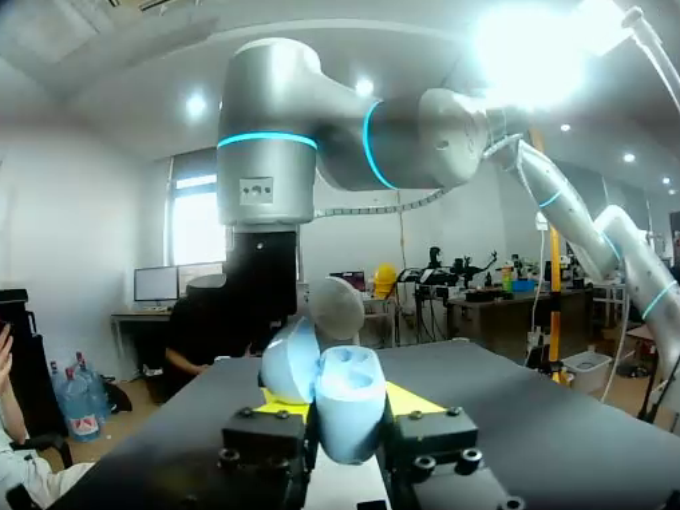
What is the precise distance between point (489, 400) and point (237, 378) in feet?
1.598

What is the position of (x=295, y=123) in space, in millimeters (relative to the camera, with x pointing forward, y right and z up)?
(218, -38, 111)

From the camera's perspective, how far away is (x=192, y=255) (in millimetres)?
2843

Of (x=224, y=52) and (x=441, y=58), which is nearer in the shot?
(x=224, y=52)

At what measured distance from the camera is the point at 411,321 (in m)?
2.570

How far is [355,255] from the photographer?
111.79 inches

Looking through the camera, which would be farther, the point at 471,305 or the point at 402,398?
the point at 471,305

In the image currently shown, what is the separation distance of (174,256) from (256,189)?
10.436 feet

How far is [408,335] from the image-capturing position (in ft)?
8.405

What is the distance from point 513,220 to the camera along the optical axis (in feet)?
9.335

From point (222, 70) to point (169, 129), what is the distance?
97.1 centimetres

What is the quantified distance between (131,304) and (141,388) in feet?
2.866

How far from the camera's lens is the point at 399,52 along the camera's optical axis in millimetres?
1761

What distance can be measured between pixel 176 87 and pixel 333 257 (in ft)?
7.340

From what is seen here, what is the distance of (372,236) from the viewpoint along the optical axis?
112.48 inches

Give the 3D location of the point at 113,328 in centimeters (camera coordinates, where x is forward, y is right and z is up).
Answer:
(195.1, -215.5, -63.1)

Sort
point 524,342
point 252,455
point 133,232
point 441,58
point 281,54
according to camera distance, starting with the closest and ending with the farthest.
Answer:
point 252,455
point 281,54
point 524,342
point 441,58
point 133,232

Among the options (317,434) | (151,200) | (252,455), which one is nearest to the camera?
(252,455)

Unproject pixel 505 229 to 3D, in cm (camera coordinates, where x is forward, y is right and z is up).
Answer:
(283.6, 188.9, 32.8)

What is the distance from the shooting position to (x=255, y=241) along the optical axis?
0.241 meters

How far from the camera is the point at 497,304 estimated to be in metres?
1.403

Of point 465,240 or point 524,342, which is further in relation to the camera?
point 465,240

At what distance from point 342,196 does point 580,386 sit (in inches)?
106.22
